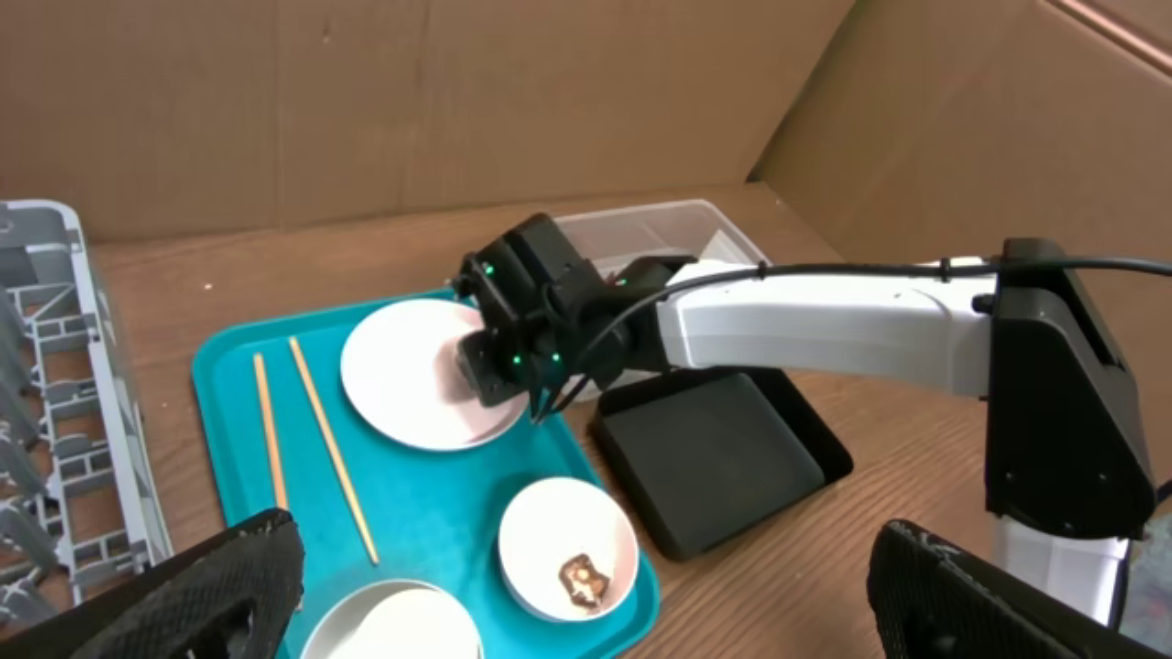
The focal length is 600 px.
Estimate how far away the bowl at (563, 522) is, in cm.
48.7
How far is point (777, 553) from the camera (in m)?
0.608
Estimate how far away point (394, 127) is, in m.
0.661
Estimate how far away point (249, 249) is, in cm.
64.9
